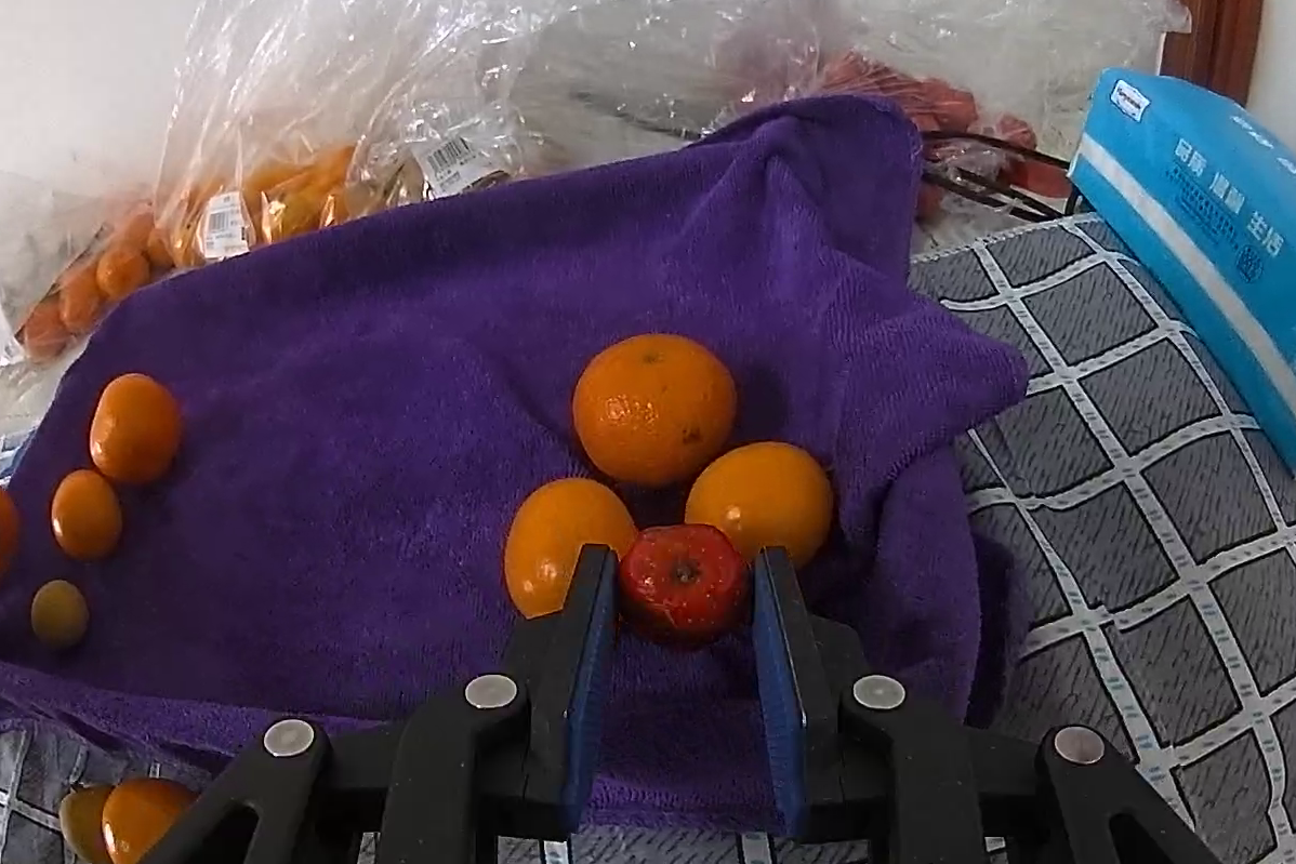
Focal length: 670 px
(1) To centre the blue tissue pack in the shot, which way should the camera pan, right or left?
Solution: Right.
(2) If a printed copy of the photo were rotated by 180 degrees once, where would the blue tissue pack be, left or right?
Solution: Left.
